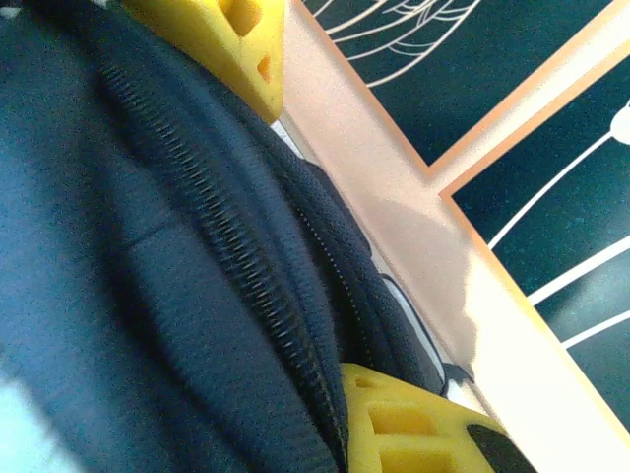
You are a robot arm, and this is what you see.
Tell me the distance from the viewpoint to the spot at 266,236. It's 69 mm away.
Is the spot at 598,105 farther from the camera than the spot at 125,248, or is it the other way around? The spot at 598,105 is deeper.
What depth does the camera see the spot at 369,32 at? Looks like 470 mm.
